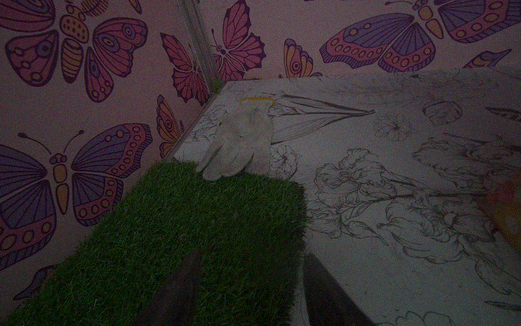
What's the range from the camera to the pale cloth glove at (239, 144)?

32.3cm.

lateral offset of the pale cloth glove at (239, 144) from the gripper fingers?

Left by 2.2cm.

